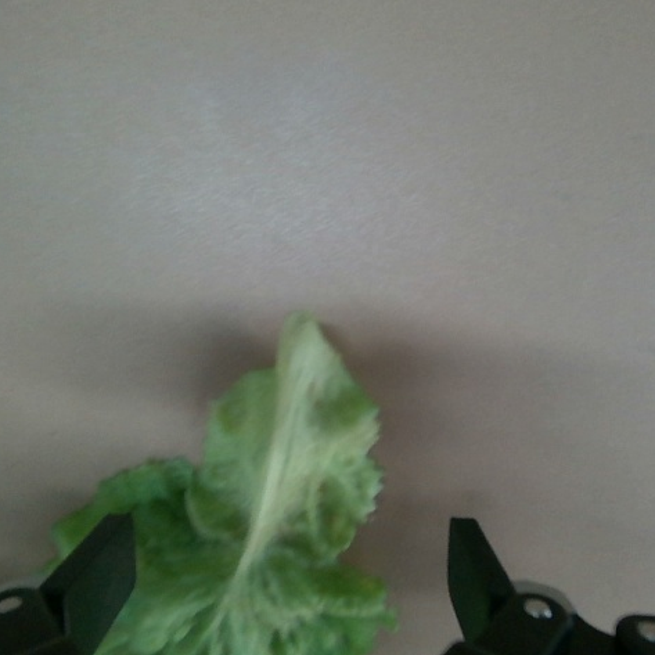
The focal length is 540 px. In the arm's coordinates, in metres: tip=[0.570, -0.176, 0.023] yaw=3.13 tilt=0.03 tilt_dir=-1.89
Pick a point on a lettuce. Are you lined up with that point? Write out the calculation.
Lettuce: at (243, 533)
Where the gripper would land: (297, 522)
Gap right in the image ≈ -0.017 m
Gap up in the image ≈ -0.003 m
Image right, in the arm's axes = (cos(yaw), sin(yaw)) = (cos(3.13), sin(3.13)) = (-1.000, 0.012)
Image up, in the arm's axes = (-sin(yaw), cos(yaw)) = (-0.012, -1.000)
Move = gap right × image right + gap up × image up = -0.017 × (-1.000, 0.012) + (-0.003) × (-0.012, -1.000) = (0.017, 0.003) m
Goal = tip + move = (0.570, -0.176) + (0.017, 0.003) = (0.587, -0.173) m
Length of the move = √(0.017² + 0.003²) = 0.017 m
Lined up (within 0.02 m)? 0.017 < 0.02, so yes
